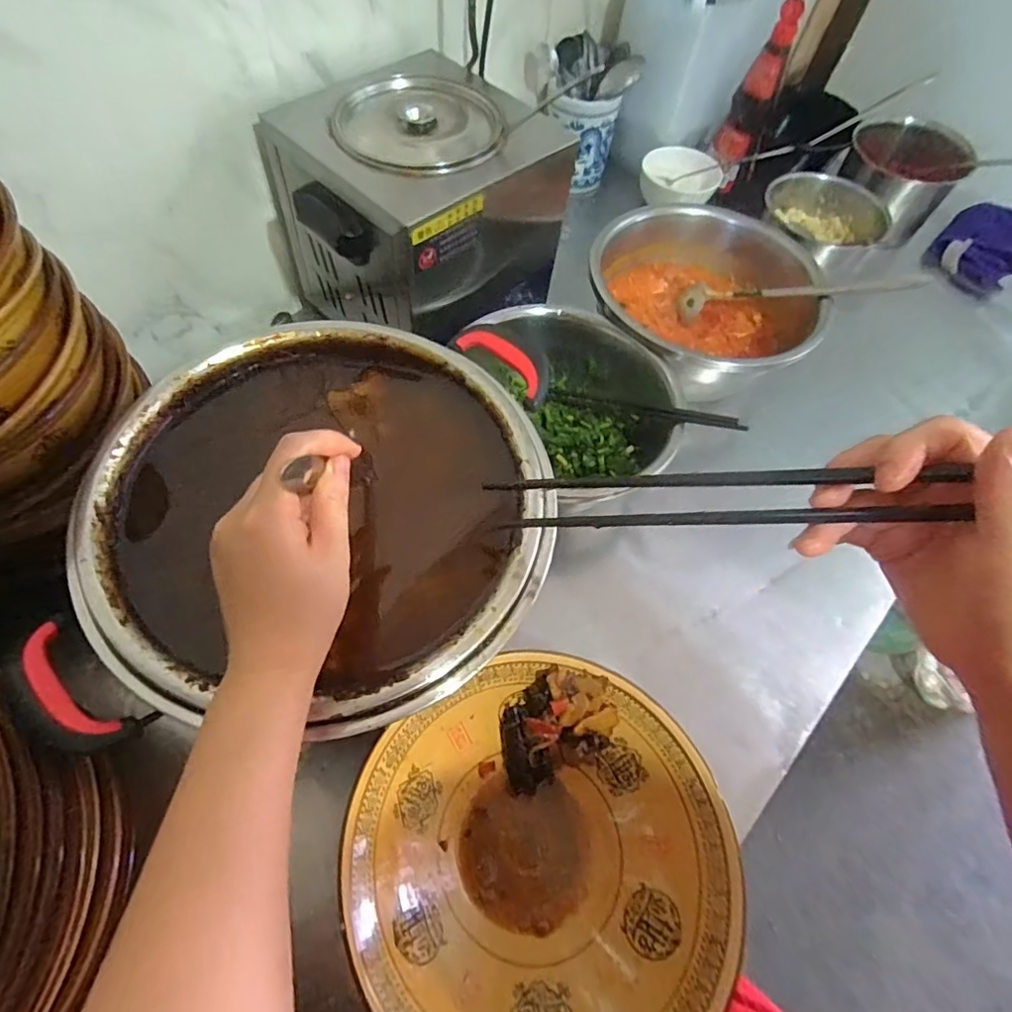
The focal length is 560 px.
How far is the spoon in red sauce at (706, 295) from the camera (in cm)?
61.0
